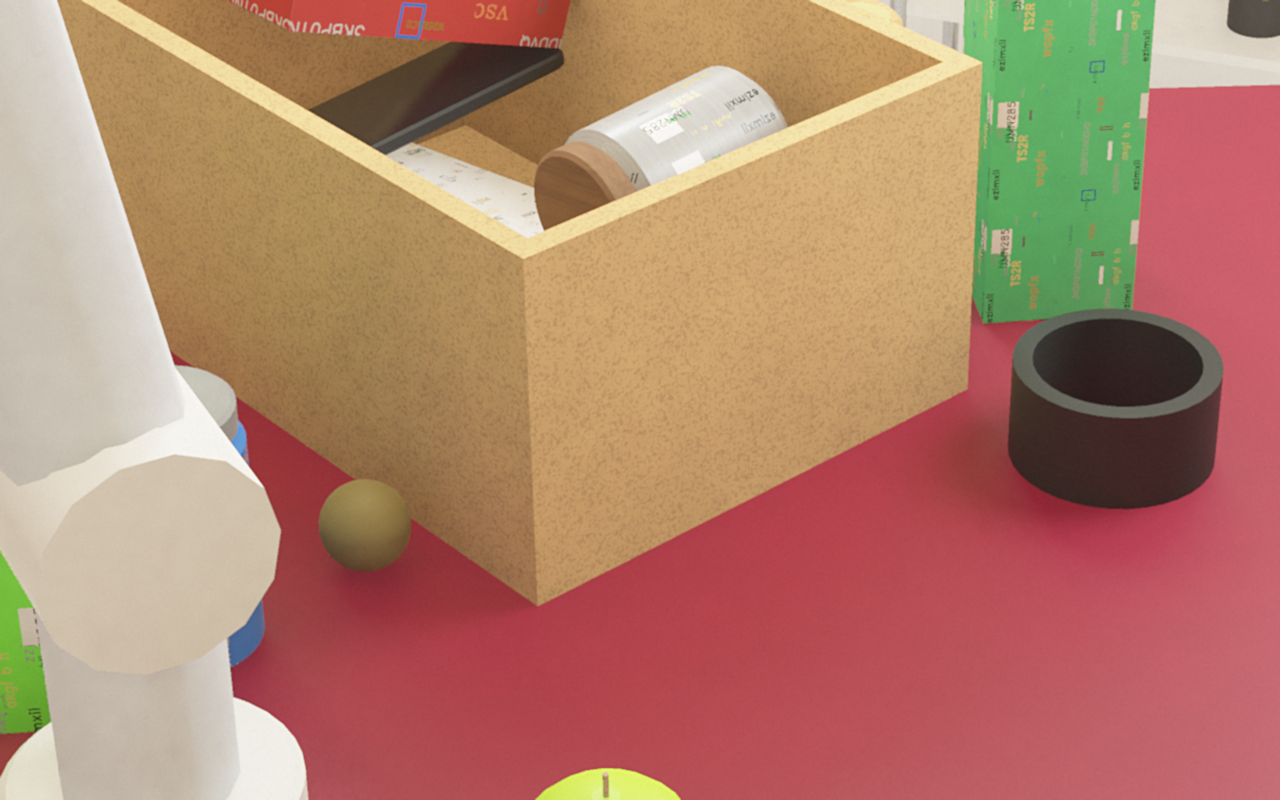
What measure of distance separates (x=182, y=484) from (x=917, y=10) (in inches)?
82.84

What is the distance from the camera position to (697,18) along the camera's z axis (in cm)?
152.9

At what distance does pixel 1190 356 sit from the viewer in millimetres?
1435

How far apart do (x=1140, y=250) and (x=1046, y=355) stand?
177 millimetres

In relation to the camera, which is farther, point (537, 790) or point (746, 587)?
point (746, 587)

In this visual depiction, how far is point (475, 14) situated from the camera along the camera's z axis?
5.045 feet

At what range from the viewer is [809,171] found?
1354 mm

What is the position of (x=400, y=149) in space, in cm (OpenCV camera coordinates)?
(-12.0, -12.5, 159.0)

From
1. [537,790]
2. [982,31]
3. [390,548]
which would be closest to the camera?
[537,790]

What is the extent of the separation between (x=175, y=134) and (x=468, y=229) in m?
0.224

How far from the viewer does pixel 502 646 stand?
1.327m

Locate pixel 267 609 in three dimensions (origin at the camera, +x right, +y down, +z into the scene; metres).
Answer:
(-0.159, 0.089, 1.352)

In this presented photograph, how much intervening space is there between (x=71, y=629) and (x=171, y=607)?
0.119 feet

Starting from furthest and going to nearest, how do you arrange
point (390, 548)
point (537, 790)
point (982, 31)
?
point (982, 31) > point (390, 548) > point (537, 790)

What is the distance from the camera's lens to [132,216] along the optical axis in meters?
1.513

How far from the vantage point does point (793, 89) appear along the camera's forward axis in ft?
4.895

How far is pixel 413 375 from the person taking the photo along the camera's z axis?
136.1 centimetres

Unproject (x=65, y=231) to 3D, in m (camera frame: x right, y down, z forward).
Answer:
(-0.188, -0.055, 1.037)

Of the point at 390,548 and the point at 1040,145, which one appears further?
the point at 1040,145

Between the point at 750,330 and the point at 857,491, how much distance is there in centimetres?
10.0

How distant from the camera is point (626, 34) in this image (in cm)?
157.9

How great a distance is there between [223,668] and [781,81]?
1.530 feet
